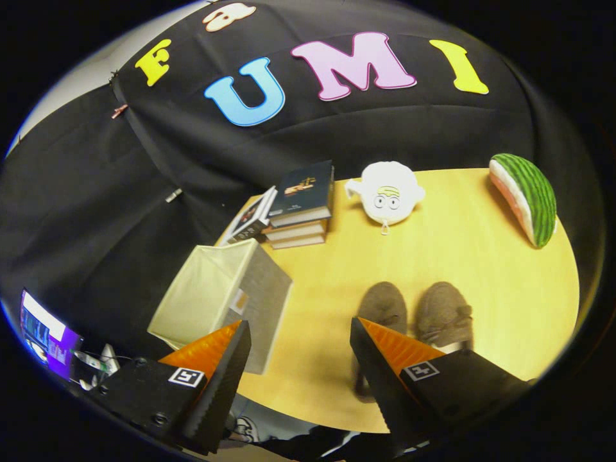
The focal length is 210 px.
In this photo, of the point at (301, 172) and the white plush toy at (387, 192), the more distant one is the point at (301, 172).
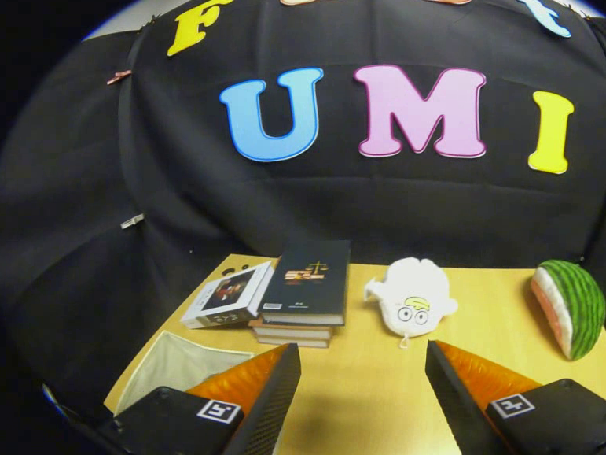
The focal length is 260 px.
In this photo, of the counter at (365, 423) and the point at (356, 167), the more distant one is the point at (356, 167).
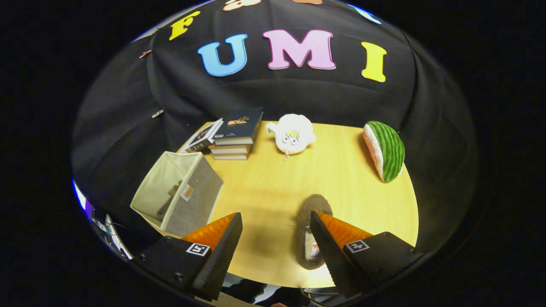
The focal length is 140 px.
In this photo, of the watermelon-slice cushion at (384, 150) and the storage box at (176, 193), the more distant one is the watermelon-slice cushion.
